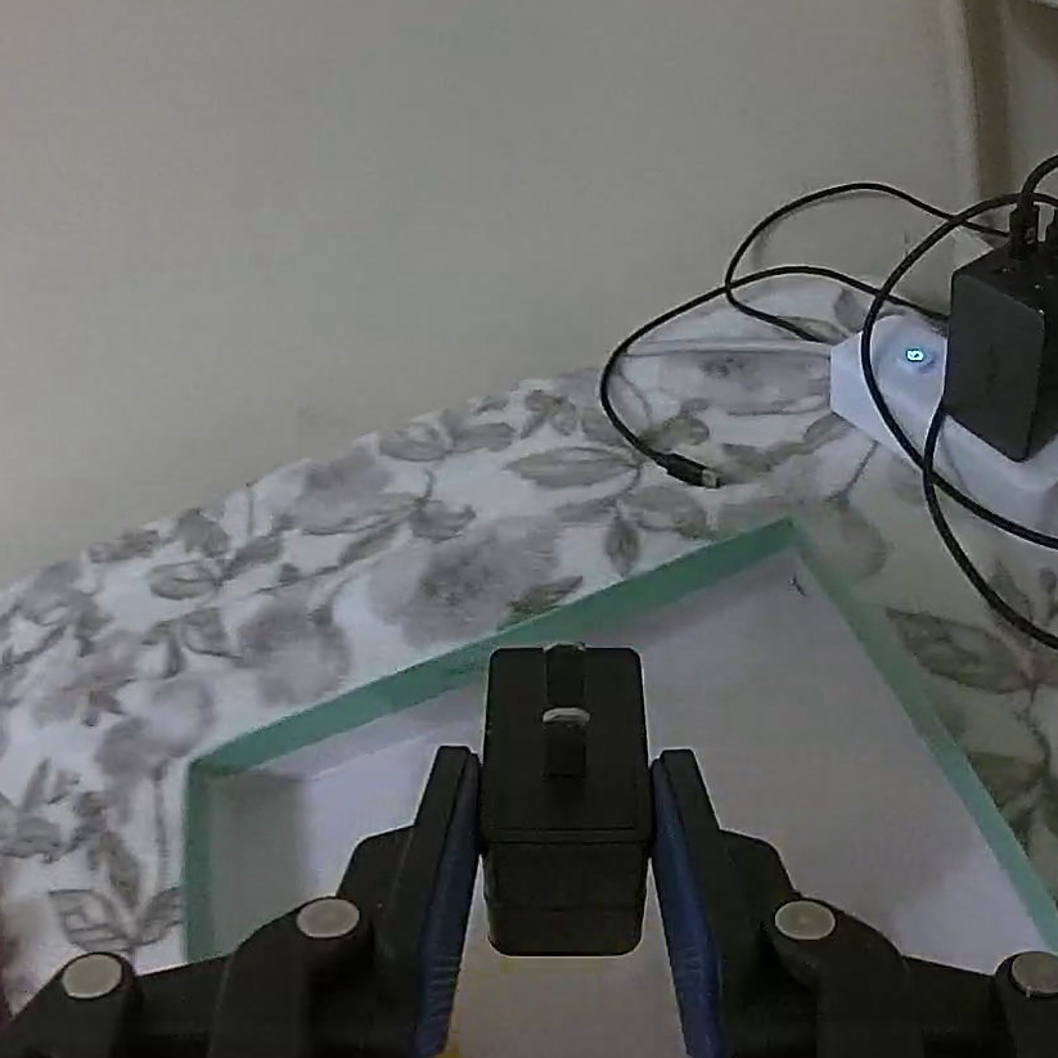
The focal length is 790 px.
camera to the green-rimmed tray at [413, 689] distance pls
Measure in cm. Answer: 26 cm
With the gripper opened to 6 cm, will the black block at [564, 801] fit between the fingers? Write 1 for yes and 0 for no. Answer: 1
